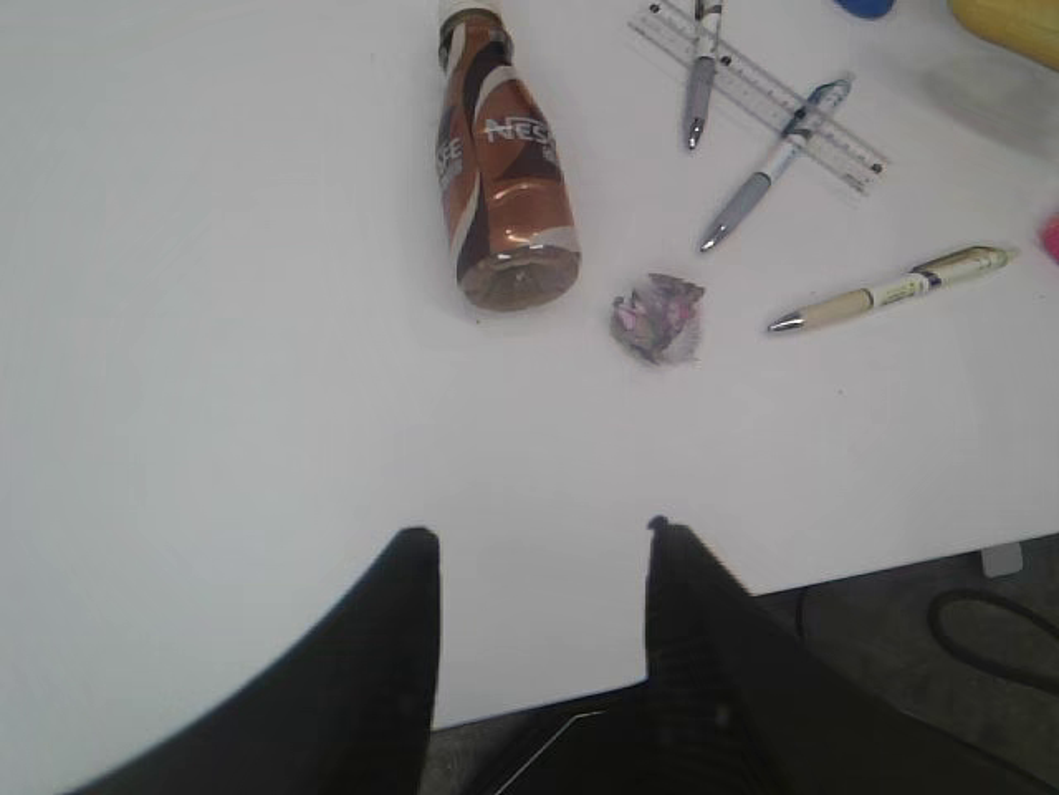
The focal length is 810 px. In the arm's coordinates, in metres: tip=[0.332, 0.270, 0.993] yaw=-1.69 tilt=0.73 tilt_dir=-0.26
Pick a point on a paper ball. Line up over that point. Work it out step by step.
Paper ball: at (661, 317)
Where the gripper would land: (467, 637)
Offset right in the picture ~ 0.084 m
Offset up in the picture ~ 0.142 m
Picture right, in the arm's axes = (cos(yaw), sin(yaw)) = (cos(-1.69), sin(-1.69)) = (-0.119, -0.993)
Picture up, in the arm's axes = (-sin(yaw), cos(yaw)) = (0.993, -0.119)
Move = offset right * picture right + offset up * picture up = 0.084 * (-0.119, -0.993) + 0.142 * (0.993, -0.119) = (0.131, -0.100) m
New position = tip + move = (0.332, 0.270) + (0.131, -0.100) = (0.463, 0.170) m
Length of the move = sqrt(0.131**2 + (-0.100)**2) = 0.165 m
Lined up to begin with (within 0.02 m)? 0.165 >= 0.02, so no
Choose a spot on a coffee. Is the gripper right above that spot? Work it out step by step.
Coffee: at (500, 184)
Where the gripper would land: (467, 637)
Offset right in the picture ~ 0.005 m
Offset up in the picture ~ 0.183 m
Picture right, in the arm's axes = (cos(yaw), sin(yaw)) = (cos(-1.69), sin(-1.69)) = (-0.119, -0.993)
Picture up, in the arm's axes = (-sin(yaw), cos(yaw)) = (0.993, -0.119)
Move = offset right * picture right + offset up * picture up = 0.005 * (-0.119, -0.993) + 0.183 * (0.993, -0.119) = (0.181, -0.027) m
New position = tip + move = (0.332, 0.270) + (0.181, -0.027) = (0.513, 0.243) m
Length of the move = sqrt(0.181**2 + (-0.027)**2) = 0.183 m
Lined up (within 0.02 m)? 0.183 >= 0.02, so no
